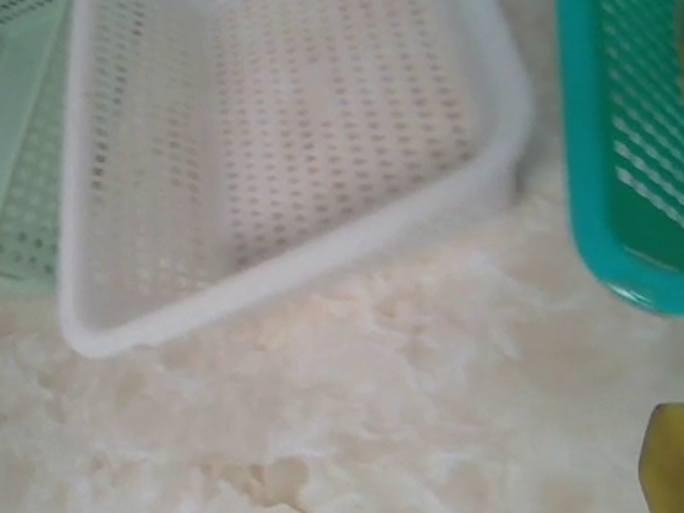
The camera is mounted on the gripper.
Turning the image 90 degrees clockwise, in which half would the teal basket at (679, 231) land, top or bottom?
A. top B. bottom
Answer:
B. bottom
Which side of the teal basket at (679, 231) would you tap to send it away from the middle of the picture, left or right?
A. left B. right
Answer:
A. left
